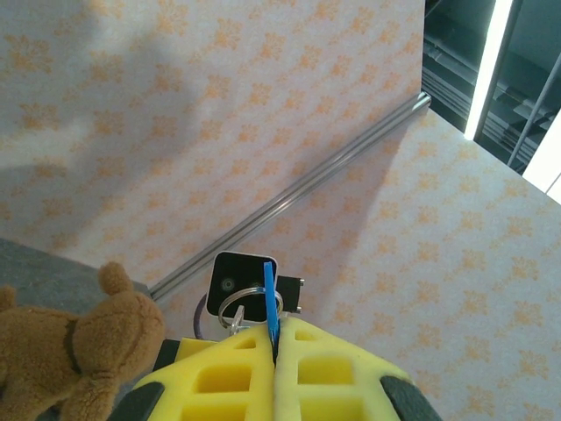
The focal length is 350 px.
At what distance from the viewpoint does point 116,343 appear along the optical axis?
413 mm

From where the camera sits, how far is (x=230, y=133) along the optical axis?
2.370 feet

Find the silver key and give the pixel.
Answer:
(235, 320)

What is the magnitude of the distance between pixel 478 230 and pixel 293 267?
45.0cm

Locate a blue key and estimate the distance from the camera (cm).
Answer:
(270, 301), 9.4 cm

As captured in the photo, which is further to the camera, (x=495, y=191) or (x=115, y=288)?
(x=495, y=191)

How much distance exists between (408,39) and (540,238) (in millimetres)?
527

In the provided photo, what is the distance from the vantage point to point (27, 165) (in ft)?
1.804

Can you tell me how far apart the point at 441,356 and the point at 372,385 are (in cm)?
79.1

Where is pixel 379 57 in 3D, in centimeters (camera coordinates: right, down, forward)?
(23.5, -34.9, 77.7)

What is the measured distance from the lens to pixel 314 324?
83.2cm

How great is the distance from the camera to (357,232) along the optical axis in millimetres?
889

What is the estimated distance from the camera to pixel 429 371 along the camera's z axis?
0.718 metres

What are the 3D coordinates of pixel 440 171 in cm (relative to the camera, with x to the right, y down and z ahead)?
(42.1, -10.2, 87.9)

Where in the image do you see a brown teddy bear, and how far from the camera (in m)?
[66,346], 0.423 m

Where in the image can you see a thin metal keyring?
[243,301]

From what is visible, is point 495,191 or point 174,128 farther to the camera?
point 495,191

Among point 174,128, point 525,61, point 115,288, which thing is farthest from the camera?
point 525,61

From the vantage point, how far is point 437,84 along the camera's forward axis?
10.458 feet

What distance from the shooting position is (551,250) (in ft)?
2.378

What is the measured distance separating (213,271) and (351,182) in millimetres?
780
